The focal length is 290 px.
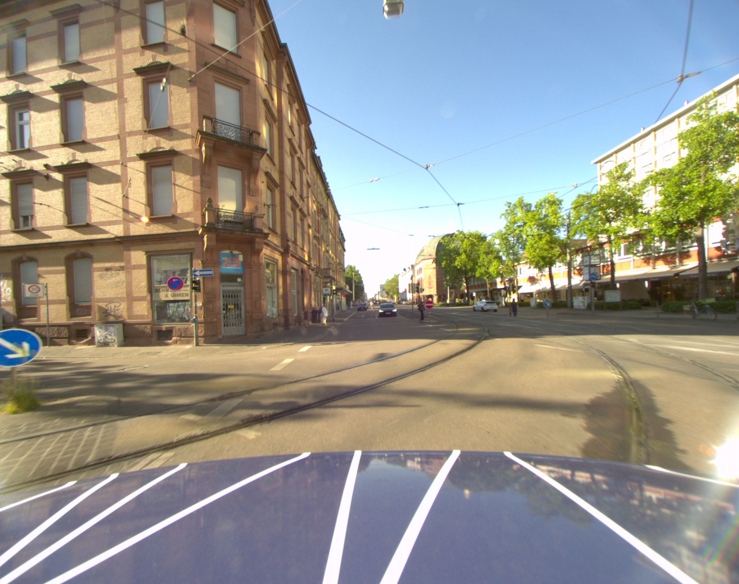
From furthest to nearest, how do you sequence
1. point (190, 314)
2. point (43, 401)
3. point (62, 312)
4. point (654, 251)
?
point (654, 251)
point (62, 312)
point (190, 314)
point (43, 401)

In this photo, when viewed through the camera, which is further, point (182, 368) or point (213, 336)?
point (213, 336)

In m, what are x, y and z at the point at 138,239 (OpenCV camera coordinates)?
(-10.14, -2.26, 12.43)

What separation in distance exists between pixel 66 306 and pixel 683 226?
127 ft

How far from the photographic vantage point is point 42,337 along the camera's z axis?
13237 millimetres

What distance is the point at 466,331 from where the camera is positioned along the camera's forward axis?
24019 millimetres

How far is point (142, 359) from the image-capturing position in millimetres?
10801

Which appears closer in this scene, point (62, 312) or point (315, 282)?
point (62, 312)

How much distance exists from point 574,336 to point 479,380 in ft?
45.9

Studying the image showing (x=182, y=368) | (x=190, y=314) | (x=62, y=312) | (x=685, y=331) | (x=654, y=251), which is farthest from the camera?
(x=654, y=251)

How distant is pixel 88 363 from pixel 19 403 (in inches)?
241

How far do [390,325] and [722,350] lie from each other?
21.7 meters

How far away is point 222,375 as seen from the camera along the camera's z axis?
731cm

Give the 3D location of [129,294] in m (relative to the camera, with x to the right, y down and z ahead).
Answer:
(-10.84, 0.13, 12.68)

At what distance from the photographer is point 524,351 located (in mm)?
13515

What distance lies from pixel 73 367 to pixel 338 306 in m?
34.5

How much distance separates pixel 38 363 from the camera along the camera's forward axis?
15.0 feet

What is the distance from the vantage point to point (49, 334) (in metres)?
13.1

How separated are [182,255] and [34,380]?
20.8 ft

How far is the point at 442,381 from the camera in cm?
868

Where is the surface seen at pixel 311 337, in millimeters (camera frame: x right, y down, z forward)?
(-2950, 2281, 14393)

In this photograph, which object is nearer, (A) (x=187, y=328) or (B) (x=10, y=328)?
(A) (x=187, y=328)

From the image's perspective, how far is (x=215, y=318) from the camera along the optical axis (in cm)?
1239
